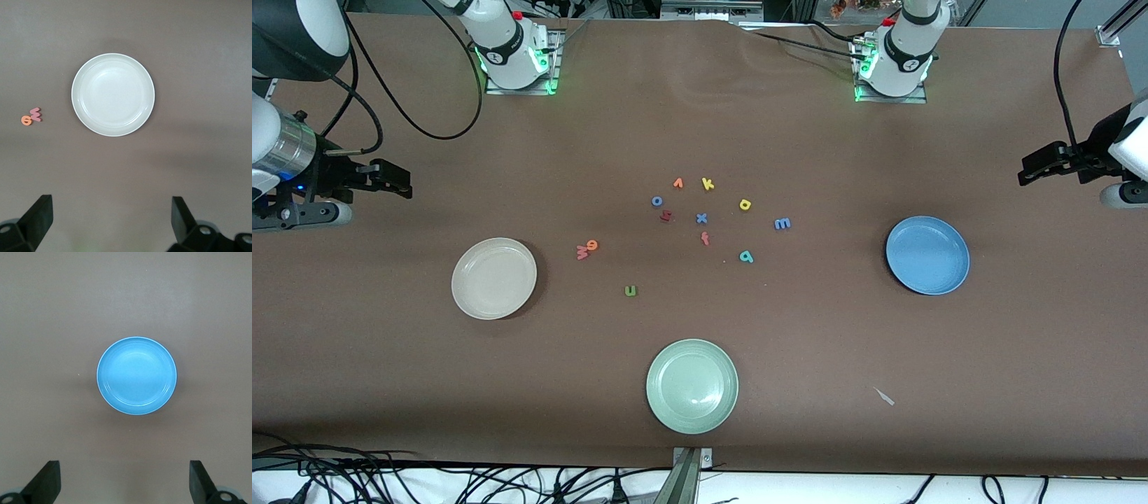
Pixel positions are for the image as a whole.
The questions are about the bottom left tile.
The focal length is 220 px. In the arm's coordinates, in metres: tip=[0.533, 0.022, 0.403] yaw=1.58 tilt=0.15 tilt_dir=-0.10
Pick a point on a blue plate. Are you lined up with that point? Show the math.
Blue plate: pixel (136, 375)
Where the gripper would land: (137, 368)
Gap right in the image ≈ -0.003 m
Gap up in the image ≈ -0.017 m
Image right, in the arm's axes = (cos(yaw), sin(yaw)) = (cos(1.58), sin(1.58)) = (-0.009, 1.000)
Image up, in the arm's axes = (-sin(yaw), cos(yaw)) = (-1.000, -0.009)
Move = gap right × image right + gap up × image up = -0.003 × (-0.009, 1.000) + (-0.017) × (-1.000, -0.009) = (0.017, -0.003) m
Goal = tip + move = (0.533, 0.022) + (0.017, -0.003) = (0.550, 0.019) m
Distance to move = √(0.017² + (-0.003)²) = 0.017 m
Lined up (within 0.02 m)? 0.017 < 0.02, so yes
